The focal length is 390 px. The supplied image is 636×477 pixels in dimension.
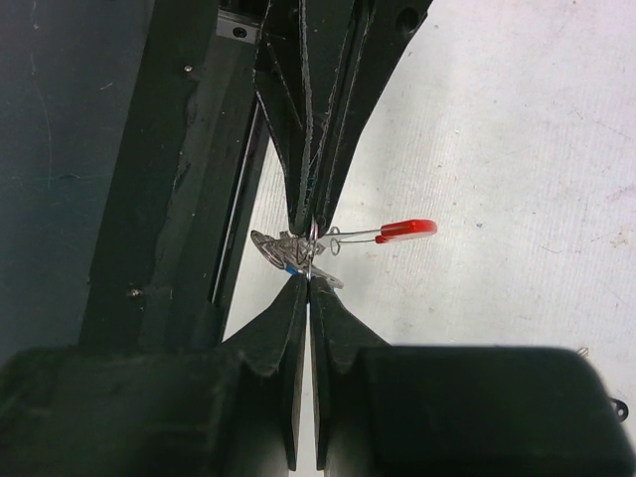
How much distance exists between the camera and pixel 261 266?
39.8 centimetres

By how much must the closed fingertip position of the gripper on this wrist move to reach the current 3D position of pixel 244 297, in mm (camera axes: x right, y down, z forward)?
(-69, 43, 249)

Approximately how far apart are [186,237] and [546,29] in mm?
419

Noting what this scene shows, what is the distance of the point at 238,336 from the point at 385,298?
30.6 cm

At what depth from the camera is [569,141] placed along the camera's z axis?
37.4 centimetres

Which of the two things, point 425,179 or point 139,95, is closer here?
point 425,179

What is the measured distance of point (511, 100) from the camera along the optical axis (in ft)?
1.26

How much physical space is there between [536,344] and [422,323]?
0.346ft

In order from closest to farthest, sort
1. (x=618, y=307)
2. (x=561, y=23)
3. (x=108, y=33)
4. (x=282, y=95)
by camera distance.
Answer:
(x=282, y=95) → (x=618, y=307) → (x=561, y=23) → (x=108, y=33)

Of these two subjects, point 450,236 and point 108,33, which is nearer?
point 450,236

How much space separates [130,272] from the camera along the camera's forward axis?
41.1cm

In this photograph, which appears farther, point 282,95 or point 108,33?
point 108,33

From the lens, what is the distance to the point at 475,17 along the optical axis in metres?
0.39

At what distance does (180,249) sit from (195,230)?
1.02 inches

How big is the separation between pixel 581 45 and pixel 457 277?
25.9 centimetres

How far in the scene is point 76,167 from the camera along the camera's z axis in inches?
16.76

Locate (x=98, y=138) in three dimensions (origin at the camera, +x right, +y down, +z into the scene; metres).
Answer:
(-0.238, -0.108, 0.425)

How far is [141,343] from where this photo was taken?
1.325 ft

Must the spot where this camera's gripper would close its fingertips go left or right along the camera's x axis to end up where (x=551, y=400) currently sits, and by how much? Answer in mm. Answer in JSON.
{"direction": "right", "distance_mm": 22}

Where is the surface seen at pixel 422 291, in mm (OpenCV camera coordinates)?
(103, 53, 379)

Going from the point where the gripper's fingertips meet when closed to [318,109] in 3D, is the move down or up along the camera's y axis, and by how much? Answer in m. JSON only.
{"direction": "up", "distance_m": 0.062}

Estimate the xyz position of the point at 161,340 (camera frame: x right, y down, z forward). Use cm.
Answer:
(-16.0, 10.7, 40.3)

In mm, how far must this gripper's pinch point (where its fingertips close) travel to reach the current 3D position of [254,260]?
257

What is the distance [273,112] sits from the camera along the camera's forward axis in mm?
170

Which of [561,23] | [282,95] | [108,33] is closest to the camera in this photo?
[282,95]

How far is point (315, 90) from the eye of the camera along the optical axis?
0.13m

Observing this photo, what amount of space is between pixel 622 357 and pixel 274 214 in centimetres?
35.3
